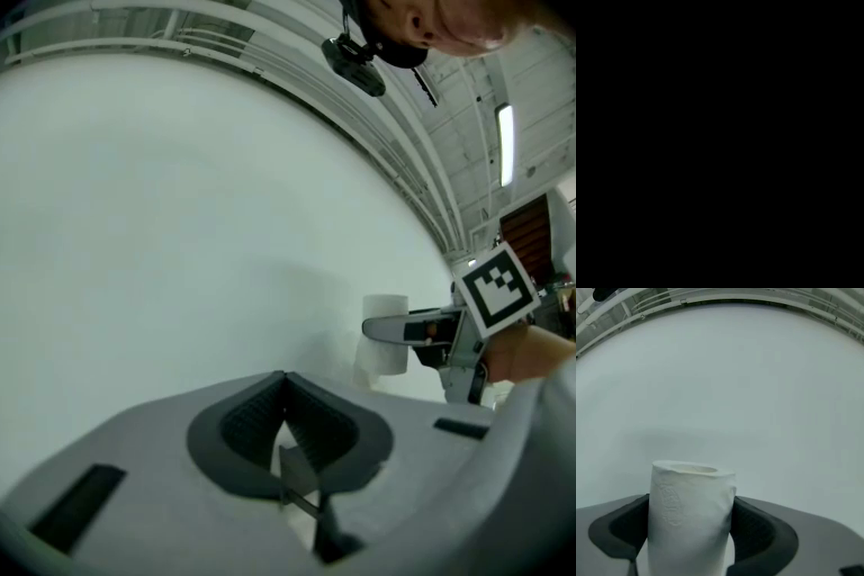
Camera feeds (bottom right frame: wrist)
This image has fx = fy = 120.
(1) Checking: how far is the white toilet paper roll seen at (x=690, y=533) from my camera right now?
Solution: 0.066 m
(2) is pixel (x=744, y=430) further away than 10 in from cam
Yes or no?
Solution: No
